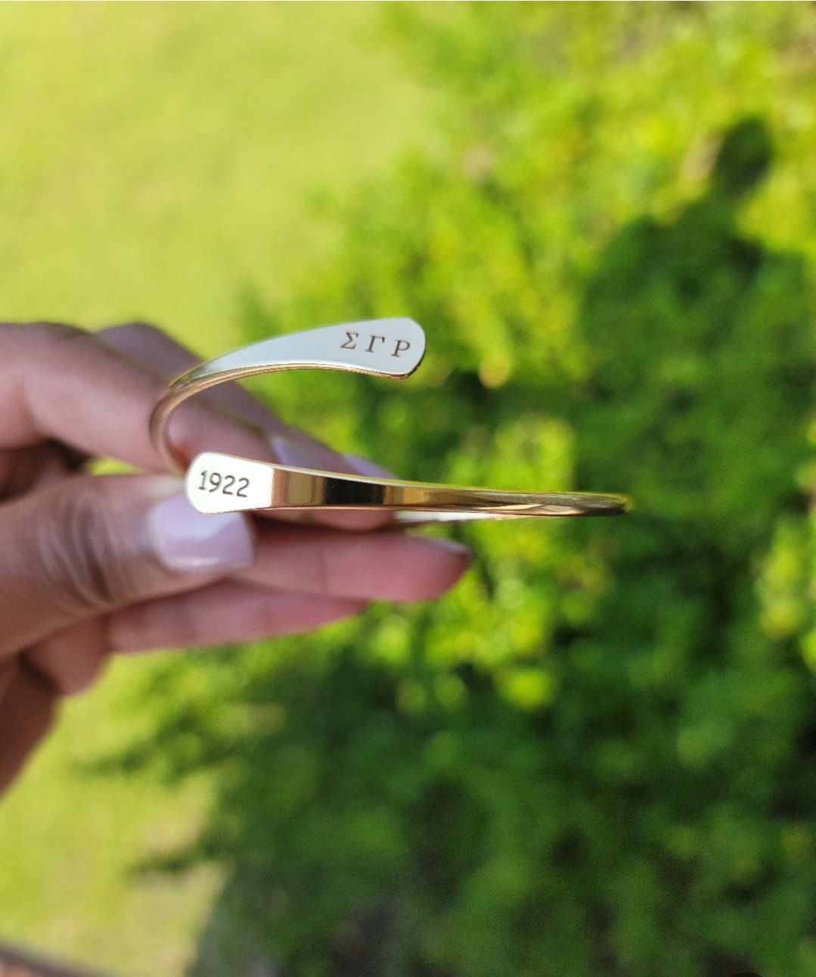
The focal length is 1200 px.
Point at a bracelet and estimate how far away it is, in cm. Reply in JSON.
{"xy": [342, 490], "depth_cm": 15.5}
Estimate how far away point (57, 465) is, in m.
0.229
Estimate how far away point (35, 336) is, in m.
0.202
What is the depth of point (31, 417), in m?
0.212
